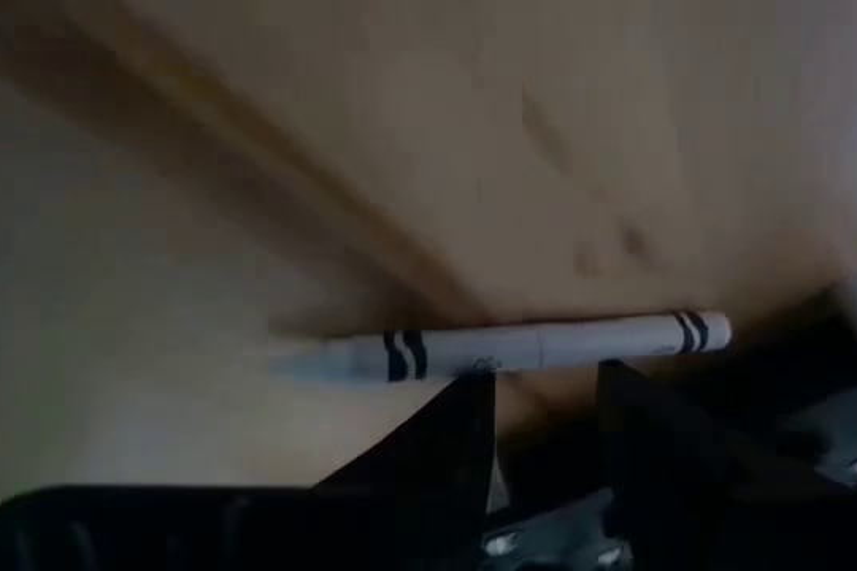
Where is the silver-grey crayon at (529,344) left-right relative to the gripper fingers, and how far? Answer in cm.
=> 0.6 centimetres left
